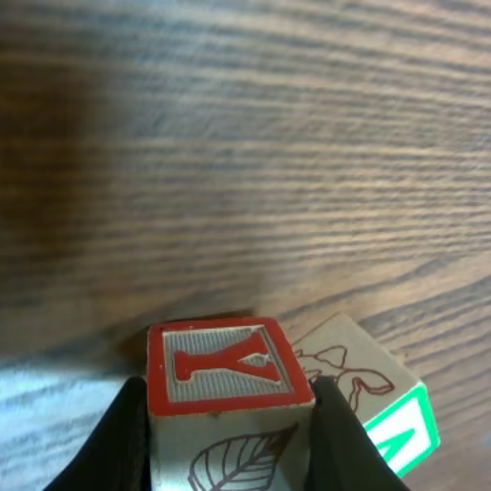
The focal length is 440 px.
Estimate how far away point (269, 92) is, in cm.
8.9
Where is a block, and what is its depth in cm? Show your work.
Location: (231, 400)
Opposite edges: (149, 404), (313, 404)
Apparent span = 313 - 149 = 164 px
Physical span ≈ 2.9 cm
Distance from the camera = focal length · physical span / apparent span = 440 · 2.9 / 164 = 7.8 cm
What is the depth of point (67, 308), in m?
0.091
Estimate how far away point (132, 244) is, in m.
0.091
